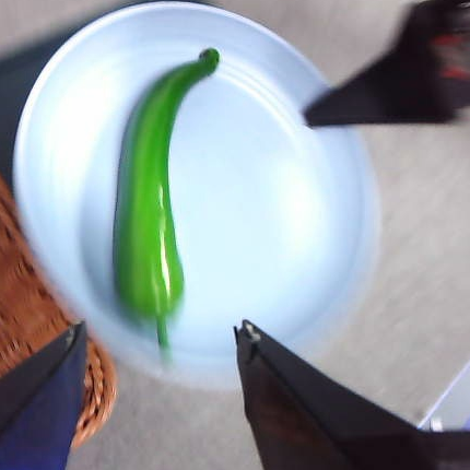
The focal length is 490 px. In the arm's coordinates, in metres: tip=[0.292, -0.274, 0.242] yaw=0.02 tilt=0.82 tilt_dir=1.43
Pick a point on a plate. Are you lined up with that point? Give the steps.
Plate: at (275, 203)
Going straight down, the gripper lands at: (109, 422)
Error right in the picture ≈ 0.084 m
Error up in the picture ≈ 0.108 m
Picture right, in the arm's axes = (cos(yaw), sin(yaw)) = (cos(0.02), sin(0.02)) = (1.000, 0.020)
Picture up, in the arm's axes = (-sin(yaw), cos(yaw)) = (-0.020, 1.000)
Move = error right * picture right + error up * picture up = 0.084 * (1.000, 0.020) + 0.108 * (-0.020, 1.000) = (0.082, 0.110) m
New position = tip + move = (0.292, -0.274) + (0.082, 0.110) = (0.374, -0.164) m
Length of the move = sqrt(0.082^2 + 0.110^2) = 0.137 m
Lined up (within 0.02 m)? 0.137 >= 0.02, so no
